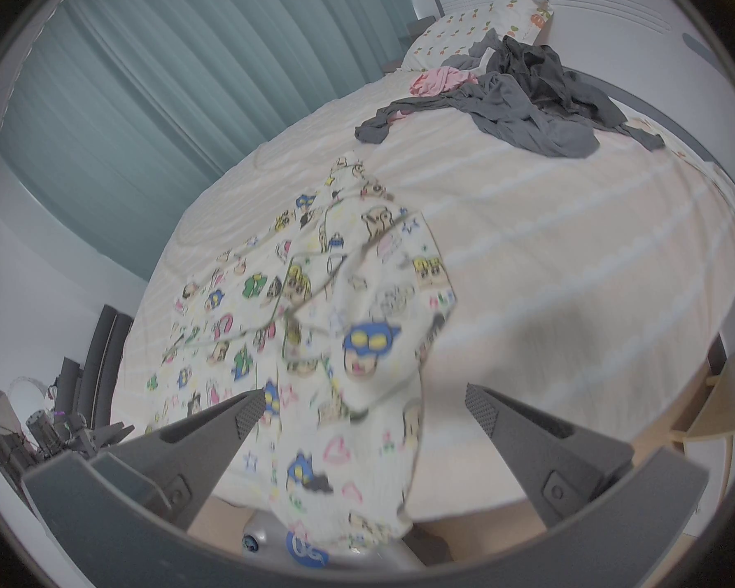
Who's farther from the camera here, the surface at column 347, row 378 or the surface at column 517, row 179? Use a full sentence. Measured from the camera, the farther of the surface at column 347, row 378 and the surface at column 517, row 179 is the surface at column 517, row 179.
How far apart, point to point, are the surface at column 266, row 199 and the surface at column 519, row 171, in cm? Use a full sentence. The Euclidean distance from the surface at column 266, row 199 to the surface at column 519, row 171 measures 54.3 centimetres.
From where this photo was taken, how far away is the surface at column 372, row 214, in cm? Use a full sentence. The distance between the lens and the surface at column 372, row 214 is 25.0 centimetres.
